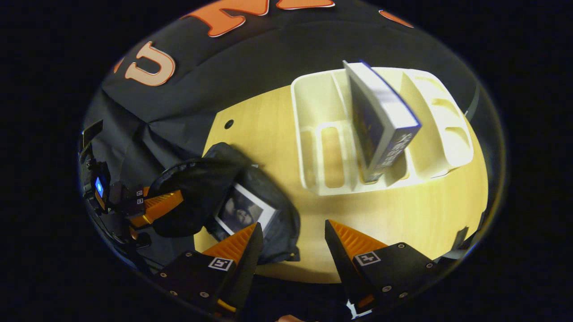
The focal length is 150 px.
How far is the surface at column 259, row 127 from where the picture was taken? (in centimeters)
Somewhere near 50.3 centimeters.

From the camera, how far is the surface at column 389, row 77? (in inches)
About 7.2 inches from the camera.

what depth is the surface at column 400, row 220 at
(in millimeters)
About 221 millimeters.

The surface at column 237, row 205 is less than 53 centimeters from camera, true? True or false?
True

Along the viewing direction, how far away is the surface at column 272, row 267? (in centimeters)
30.5 centimeters, roughly.

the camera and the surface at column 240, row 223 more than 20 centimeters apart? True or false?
True

